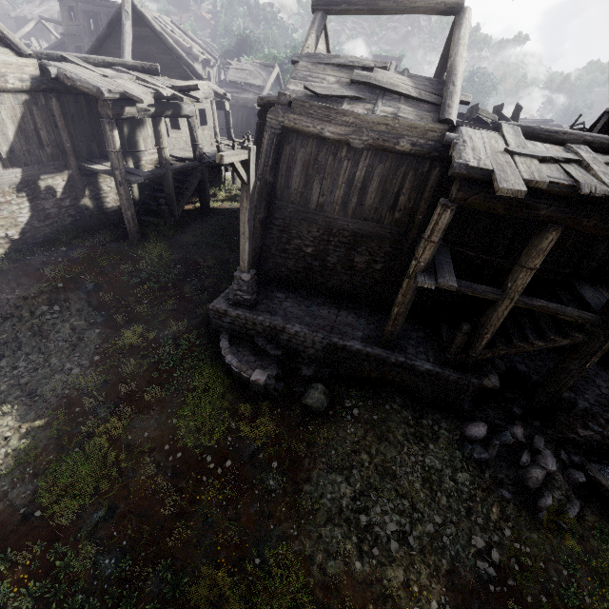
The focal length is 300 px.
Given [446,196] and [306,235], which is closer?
[446,196]

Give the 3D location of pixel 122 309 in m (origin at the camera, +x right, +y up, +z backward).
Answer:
(-6.41, -0.18, -10.72)

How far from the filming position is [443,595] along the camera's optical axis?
630 cm

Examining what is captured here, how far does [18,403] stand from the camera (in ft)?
26.7

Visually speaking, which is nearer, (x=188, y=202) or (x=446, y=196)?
(x=446, y=196)

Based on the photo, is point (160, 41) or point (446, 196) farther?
point (160, 41)

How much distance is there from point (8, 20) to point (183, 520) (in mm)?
99708

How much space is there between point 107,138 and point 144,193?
4425 mm

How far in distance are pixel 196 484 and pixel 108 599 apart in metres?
2.26

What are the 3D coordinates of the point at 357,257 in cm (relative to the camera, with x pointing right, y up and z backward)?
(179, 160, -1034)

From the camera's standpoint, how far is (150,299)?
1129cm

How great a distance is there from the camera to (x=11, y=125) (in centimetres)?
944

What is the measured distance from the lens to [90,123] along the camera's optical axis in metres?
11.6

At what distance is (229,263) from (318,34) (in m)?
8.78

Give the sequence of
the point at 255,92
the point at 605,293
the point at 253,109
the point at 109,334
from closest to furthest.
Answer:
the point at 605,293 → the point at 109,334 → the point at 253,109 → the point at 255,92

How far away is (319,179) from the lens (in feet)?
30.7

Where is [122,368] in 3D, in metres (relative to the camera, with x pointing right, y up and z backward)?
(-5.53, -1.95, -9.24)

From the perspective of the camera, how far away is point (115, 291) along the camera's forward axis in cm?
1098

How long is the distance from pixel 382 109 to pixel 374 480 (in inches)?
390

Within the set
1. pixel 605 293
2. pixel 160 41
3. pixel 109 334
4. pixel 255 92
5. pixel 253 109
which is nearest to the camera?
pixel 605 293

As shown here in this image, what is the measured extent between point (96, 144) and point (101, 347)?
26.9 feet

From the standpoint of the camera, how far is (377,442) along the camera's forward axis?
8.41 meters

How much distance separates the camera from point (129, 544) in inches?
249
